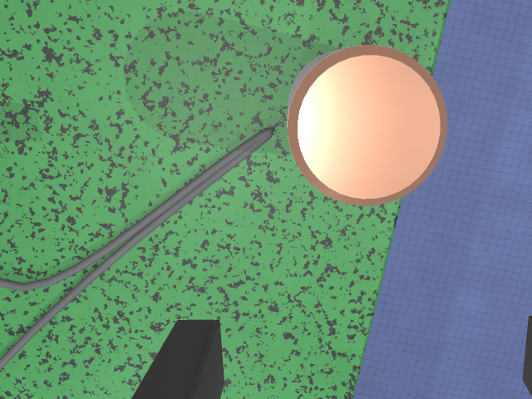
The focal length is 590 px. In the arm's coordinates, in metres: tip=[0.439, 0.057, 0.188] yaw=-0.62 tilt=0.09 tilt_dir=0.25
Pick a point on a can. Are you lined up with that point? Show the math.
Can: at (366, 124)
Spot straight below the gripper: (319, 167)
Gap right in the image ~ 0.013 m
Gap up in the image ~ 0.039 m
Image right, in the arm's axes = (cos(yaw), sin(yaw)) = (cos(-0.62), sin(-0.62)) = (0.814, -0.581)
Image up, in the arm's axes = (-sin(yaw), cos(yaw)) = (0.581, 0.814)
Move = gap right * image right + gap up * image up = 0.013 * (0.814, -0.581) + 0.039 * (0.581, 0.814) = (0.033, 0.024) m
New position = tip + move = (0.439, 0.057) + (0.033, 0.024) = (0.472, 0.081) m
Length of the move = sqrt(0.033**2 + 0.024**2) = 0.041 m
Lined up (within 0.02 m)? 0.041 >= 0.02, so no
